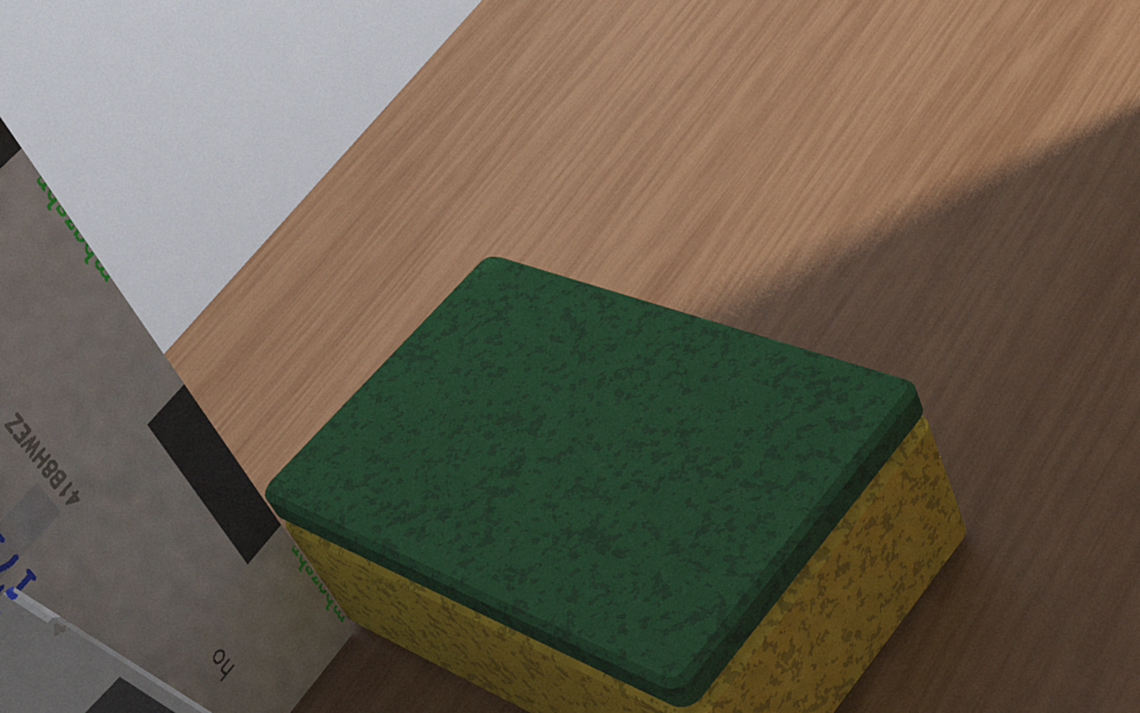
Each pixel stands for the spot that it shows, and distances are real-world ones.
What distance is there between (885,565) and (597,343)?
0.06m

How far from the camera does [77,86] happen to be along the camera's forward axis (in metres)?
0.60

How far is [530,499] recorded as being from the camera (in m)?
0.28

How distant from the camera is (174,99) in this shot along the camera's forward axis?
0.63m

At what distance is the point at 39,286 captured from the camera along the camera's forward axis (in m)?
0.27

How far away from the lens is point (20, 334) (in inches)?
10.48

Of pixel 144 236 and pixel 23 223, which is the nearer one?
pixel 23 223

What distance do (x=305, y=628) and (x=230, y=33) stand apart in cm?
36.1

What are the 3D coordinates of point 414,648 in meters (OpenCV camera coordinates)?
(-0.024, 0.045, 0.313)

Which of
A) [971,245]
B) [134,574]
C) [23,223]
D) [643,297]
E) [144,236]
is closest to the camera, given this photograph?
[23,223]

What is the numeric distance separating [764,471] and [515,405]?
0.05 m

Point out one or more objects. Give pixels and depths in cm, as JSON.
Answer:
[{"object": "sponge", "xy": [622, 504], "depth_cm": 27.7}]

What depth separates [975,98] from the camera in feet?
1.20

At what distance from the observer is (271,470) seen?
1.194 ft

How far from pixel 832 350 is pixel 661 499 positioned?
0.07 m

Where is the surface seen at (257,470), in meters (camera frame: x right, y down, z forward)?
(-0.057, 0.021, 0.365)

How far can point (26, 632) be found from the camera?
0.802 feet

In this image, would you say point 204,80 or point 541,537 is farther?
point 204,80
